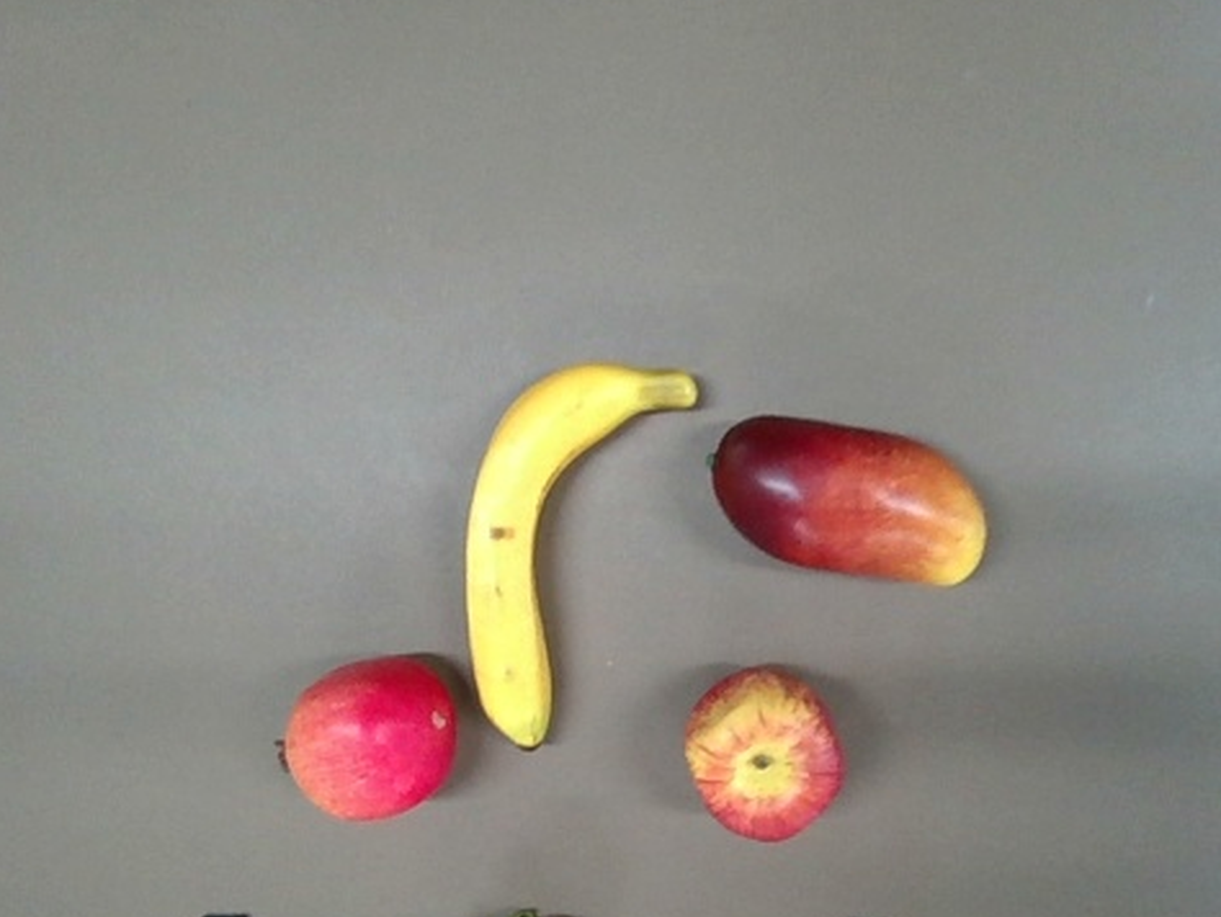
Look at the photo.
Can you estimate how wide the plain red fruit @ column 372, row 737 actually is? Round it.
About 8 cm
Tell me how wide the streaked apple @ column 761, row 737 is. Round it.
About 6 cm
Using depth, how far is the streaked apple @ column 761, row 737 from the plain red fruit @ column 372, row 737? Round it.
About 17 cm
